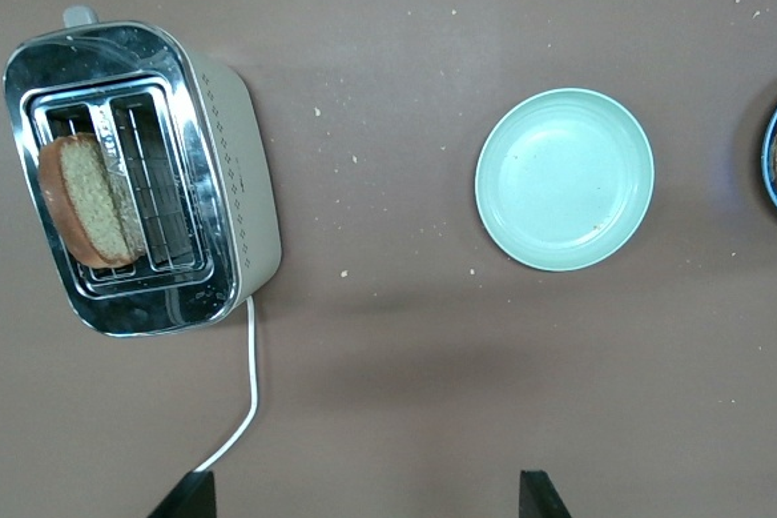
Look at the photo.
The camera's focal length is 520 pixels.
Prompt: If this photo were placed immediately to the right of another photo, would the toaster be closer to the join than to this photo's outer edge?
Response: Yes

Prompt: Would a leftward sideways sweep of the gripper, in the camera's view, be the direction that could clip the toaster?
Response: Yes

